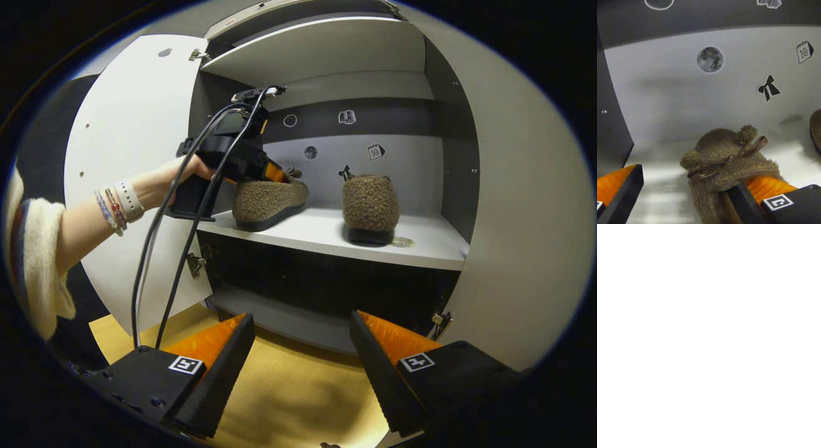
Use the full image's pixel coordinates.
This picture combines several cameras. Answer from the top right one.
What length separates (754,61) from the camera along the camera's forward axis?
242 millimetres

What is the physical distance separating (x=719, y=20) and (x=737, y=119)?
18.9 centimetres

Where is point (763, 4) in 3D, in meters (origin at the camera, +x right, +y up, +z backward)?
(0.093, 0.176, -0.193)

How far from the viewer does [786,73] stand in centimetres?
25.9

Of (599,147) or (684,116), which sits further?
(684,116)

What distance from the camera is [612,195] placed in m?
0.084

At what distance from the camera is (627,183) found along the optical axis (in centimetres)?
10.6

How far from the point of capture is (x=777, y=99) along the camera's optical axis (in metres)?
0.286

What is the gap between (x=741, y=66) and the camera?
0.245m

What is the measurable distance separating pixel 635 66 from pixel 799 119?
13.21 inches

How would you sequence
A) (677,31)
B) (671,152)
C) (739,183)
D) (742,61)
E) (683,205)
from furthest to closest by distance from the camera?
(671,152), (742,61), (677,31), (683,205), (739,183)

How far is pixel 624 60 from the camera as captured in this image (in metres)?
0.220

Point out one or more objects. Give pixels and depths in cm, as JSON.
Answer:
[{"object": "shelf", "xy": [660, 209], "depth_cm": 17.2}]

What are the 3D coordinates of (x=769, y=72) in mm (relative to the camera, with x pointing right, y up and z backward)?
(102, 70, -255)

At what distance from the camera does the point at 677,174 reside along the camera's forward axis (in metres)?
0.231

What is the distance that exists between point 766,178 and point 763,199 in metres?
0.028

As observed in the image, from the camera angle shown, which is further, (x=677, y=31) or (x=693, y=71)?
(x=693, y=71)

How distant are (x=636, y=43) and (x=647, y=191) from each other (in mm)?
245
